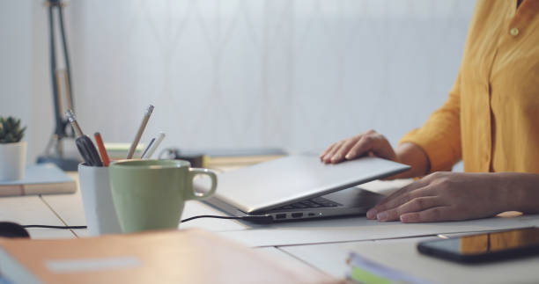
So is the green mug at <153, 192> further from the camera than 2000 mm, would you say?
nope
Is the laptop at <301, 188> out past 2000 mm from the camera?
nope
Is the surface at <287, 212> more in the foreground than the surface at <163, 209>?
nope
